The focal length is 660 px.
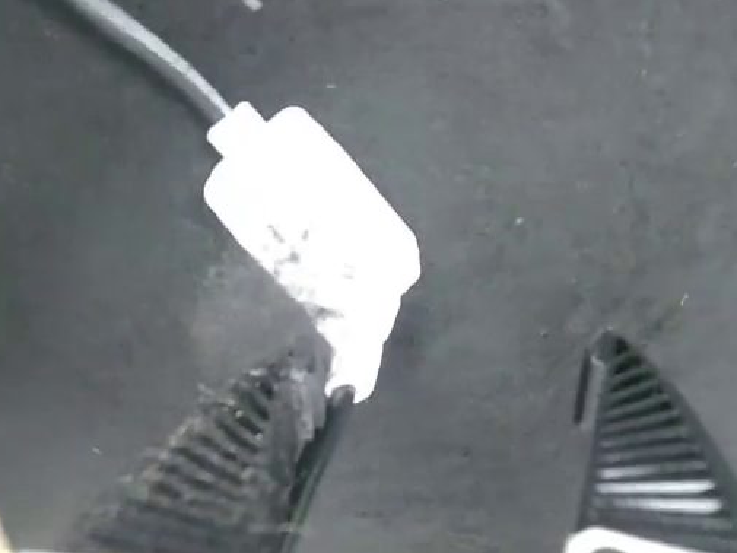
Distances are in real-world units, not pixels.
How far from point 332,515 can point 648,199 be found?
13.7cm

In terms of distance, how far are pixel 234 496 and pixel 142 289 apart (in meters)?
0.101

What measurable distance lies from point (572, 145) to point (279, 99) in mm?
74

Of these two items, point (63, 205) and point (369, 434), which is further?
point (369, 434)

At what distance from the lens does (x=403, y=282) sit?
0.181 m

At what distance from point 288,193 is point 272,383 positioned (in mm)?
66

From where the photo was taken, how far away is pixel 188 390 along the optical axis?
0.634 feet

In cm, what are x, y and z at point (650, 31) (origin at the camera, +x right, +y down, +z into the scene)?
(6.6, -5.7, 15.4)

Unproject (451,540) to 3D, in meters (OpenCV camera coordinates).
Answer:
(0.028, 0.088, 0.224)

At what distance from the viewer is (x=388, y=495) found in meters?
0.214

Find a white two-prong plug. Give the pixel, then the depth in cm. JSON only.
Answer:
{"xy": [314, 238], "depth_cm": 16.8}

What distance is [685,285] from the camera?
18.6cm

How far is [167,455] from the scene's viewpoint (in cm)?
9.5

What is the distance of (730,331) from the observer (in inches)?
7.60

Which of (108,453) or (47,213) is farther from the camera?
(108,453)

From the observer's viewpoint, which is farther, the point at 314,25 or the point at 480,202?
the point at 480,202

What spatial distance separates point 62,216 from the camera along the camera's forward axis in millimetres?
168

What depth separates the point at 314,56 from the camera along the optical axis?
6.08 inches
